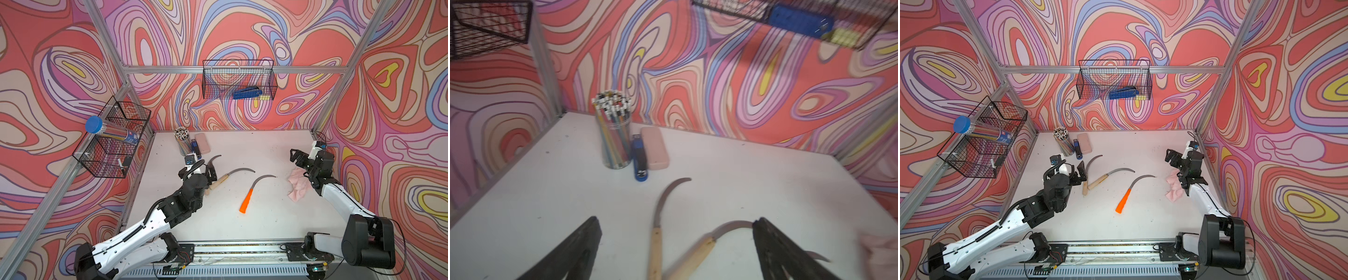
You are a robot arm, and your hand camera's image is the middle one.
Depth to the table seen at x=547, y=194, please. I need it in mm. The camera is 362 mm from the table seen at x=547, y=194.
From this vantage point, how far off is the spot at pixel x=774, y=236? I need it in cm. It's 7.8 cm away.
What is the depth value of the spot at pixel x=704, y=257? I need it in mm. Roughly 313 mm from the viewpoint.
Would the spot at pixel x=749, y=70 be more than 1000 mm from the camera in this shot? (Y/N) N
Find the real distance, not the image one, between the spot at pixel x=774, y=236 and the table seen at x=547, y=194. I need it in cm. ~45.3 cm
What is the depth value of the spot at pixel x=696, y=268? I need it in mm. Roughly 300 mm.
